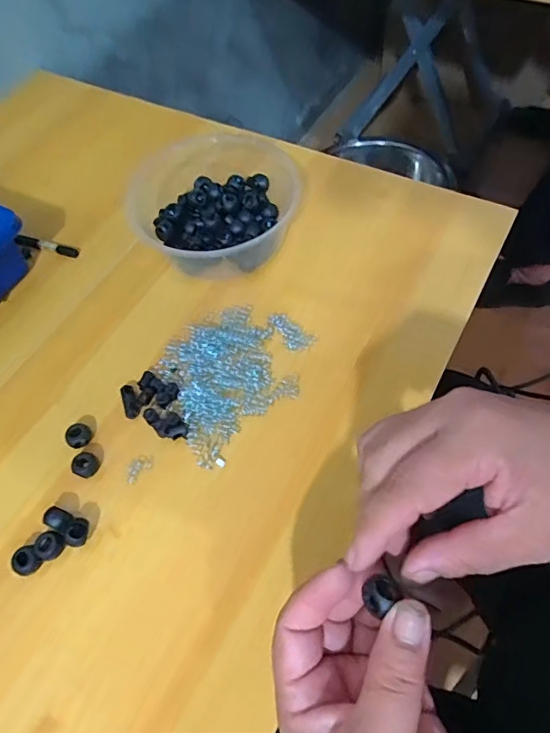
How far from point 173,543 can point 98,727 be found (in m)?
0.102

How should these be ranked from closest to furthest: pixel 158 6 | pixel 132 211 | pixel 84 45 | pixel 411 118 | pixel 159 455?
pixel 159 455 < pixel 132 211 < pixel 84 45 < pixel 158 6 < pixel 411 118

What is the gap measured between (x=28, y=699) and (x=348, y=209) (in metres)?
0.431

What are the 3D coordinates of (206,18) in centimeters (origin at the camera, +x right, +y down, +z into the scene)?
(-11.1, -56.9, 81.5)

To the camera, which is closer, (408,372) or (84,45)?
(408,372)

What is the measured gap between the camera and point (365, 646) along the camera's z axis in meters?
0.245

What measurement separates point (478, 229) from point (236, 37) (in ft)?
2.282

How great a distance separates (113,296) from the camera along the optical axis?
41.9cm

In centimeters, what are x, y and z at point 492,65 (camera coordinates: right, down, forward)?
(50.5, -70.2, 116.0)

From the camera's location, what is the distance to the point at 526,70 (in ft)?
3.799

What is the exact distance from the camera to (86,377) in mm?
385

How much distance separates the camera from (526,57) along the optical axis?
3.723 feet

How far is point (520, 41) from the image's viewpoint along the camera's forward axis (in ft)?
3.592

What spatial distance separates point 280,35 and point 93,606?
42.50 inches

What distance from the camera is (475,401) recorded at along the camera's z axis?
0.686ft

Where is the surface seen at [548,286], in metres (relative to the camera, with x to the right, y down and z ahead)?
(0.522, -0.152, 0.949)

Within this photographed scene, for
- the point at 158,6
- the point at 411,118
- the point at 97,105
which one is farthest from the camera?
the point at 411,118

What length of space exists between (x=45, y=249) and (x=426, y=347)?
35.0 centimetres

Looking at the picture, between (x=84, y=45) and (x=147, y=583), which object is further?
(x=84, y=45)

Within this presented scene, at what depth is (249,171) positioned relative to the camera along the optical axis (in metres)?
0.453

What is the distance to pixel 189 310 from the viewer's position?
1.370 feet

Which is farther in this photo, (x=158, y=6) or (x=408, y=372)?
(x=158, y=6)

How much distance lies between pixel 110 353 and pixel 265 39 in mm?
861
